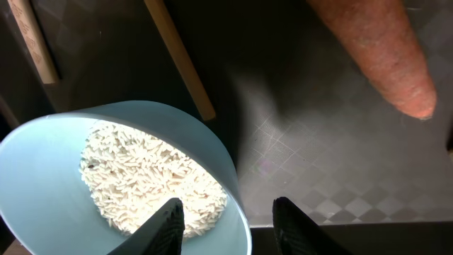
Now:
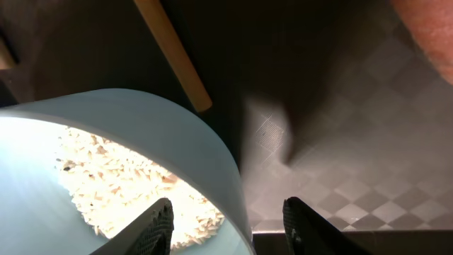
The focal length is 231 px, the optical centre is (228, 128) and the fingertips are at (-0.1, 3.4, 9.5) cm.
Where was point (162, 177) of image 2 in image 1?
[172, 173]
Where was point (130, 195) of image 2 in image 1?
[145, 189]
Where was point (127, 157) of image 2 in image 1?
[145, 156]
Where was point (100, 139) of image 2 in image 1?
[123, 141]
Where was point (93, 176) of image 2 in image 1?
[114, 172]
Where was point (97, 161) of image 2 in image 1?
[118, 160]
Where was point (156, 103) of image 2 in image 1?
[173, 112]
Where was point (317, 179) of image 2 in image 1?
[299, 178]
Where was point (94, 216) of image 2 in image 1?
[110, 209]
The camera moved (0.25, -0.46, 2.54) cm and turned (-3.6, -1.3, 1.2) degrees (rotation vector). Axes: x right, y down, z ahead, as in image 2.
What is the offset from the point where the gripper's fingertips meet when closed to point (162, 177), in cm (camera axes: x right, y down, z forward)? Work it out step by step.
Match in image 1: (172, 173)
Lens distortion: small
Corrected for the turn = (172, 173) rotated by (3.6, 1.3, -1.2) degrees = (179, 159)
Shift in y = 159 - 177 = -18 px
Pixels from centre = 159 - 128 = 31 px
Depth = (focal length * move down - pixels from centre * move ahead) / shift = (231 * (-0.46) - 31 * 2.54) / (-18) = (-106.26 - 78.74) / (-18) = -185 / (-18) = 10.3 cm
Right of the camera = (x - centre x) * depth / focal length = (162 - 228) * 10.3 / 231 = -2.9 cm
Down from the camera = (y - centre y) * depth / focal length = (177 - 128) * 10.3 / 231 = 2.2 cm
From the fingertips = (right, down, depth) - fingertips = (-2.9, 2.2, 10.3) - (-0.1, 3.4, 9.5) = (-2.8, -1.2, 0.8) cm
Between the fingers? maybe
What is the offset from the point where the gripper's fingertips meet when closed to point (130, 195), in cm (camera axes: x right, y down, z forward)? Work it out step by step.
Match in image 1: (145, 189)
Lens distortion: small
Corrected for the turn = (145, 189) rotated by (3.6, 1.3, -1.2) degrees = (153, 175)
Shift in x = 153 - 130 = 23 px
Pixels from centre = 153 - 228 = -75 px
Depth = (focal length * move right - pixels from centre * move ahead) / shift = (231 * 0.25 - (-75) * 2.54) / 23 = (57.75 - (-190.5)) / 23 = 248.25 / 23 = 10.8 cm
Right of the camera = (x - centre x) * depth / focal length = (130 - 228) * 10.8 / 231 = -4.6 cm
Down from the camera = (y - centre y) * depth / focal length = (195 - 128) * 10.8 / 231 = 3.1 cm
From the fingertips = (right, down, depth) - fingertips = (-4.6, 3.1, 10.8) - (-0.1, 3.4, 9.5) = (-4.5, -0.3, 1.3) cm
Between the fingers? maybe
